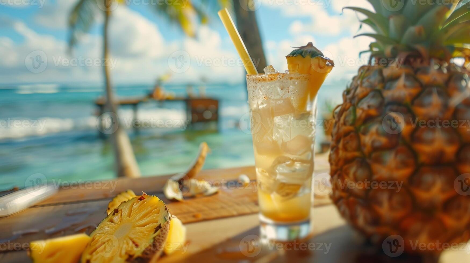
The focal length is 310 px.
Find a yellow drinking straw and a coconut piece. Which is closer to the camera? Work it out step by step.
Yellow drinking straw: pixel (237, 41), depth ≈ 31.3 cm
Coconut piece: pixel (198, 160), depth ≈ 39.5 cm
Depths: 31.3 < 39.5
Closer to the camera: yellow drinking straw
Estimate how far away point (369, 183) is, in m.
0.234
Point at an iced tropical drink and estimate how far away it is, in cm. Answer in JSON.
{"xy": [286, 141], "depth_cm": 29.2}
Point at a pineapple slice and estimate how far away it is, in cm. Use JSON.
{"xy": [310, 65], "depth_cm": 26.6}
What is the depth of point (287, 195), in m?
0.284
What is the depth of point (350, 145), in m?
0.248
